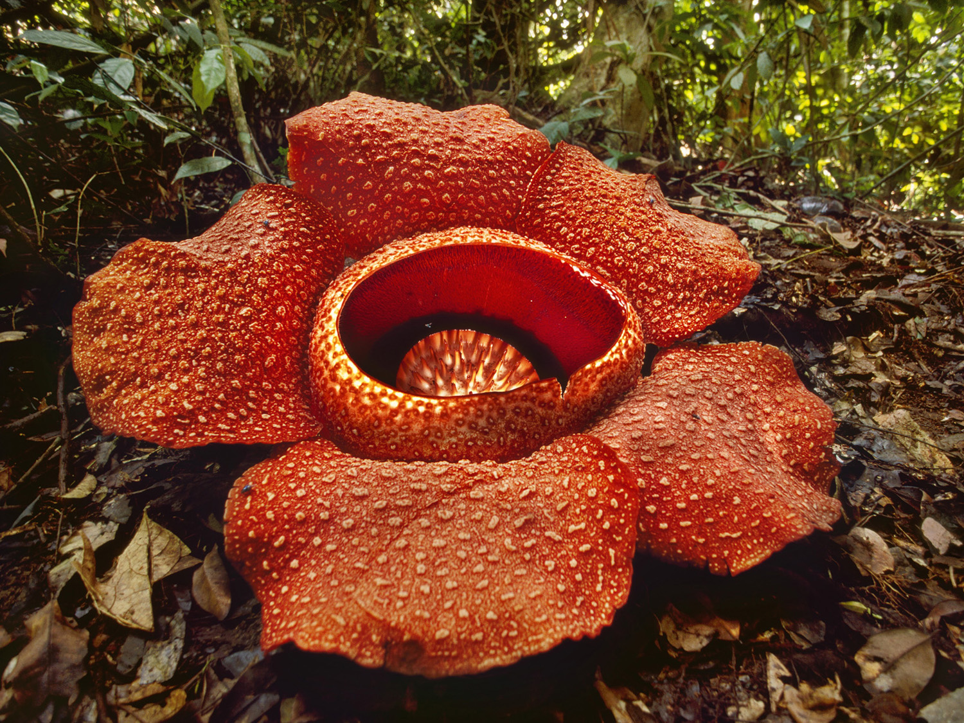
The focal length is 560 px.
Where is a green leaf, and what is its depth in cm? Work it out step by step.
Pixel: (63, 40)
Edge pixels: (23, 33), (106, 51)
Size in the image = √((106 - 23)² + (51 - 33)²) = 85 px
True size ≈ 9.3 cm
Distance = focal length × true size / size in the image = 560 × 9.3 / 85 = 61.3 cm
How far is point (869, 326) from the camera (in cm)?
81.8
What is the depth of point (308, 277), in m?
0.56
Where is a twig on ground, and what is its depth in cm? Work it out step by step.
Pixel: (736, 213)
Edge pixels: (667, 200), (813, 227)
Size in the image = √((813 - 667)² + (227 - 200)²) = 148 px
True size ≈ 28.4 cm
Distance = focal length × true size / size in the image = 560 × 28.4 / 148 = 107.5 cm
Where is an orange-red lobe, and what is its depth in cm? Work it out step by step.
Pixel: (433, 554)
Edge pixels: (227, 554), (632, 551)
Size in the image = √((632 - 227)² + (554 - 551)²) = 405 px
True size ≈ 29.6 cm
Distance = focal length × true size / size in the image = 560 × 29.6 / 405 = 40.9 cm
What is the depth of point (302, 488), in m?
0.43
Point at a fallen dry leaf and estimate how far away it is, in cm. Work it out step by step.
Pixel: (135, 574)
Edge pixels: (98, 609), (175, 535)
Size in the image = √((175 - 98)² + (609 - 535)²) = 107 px
True size ≈ 9.6 cm
Distance = focal length × true size / size in the image = 560 × 9.6 / 107 = 50.2 cm
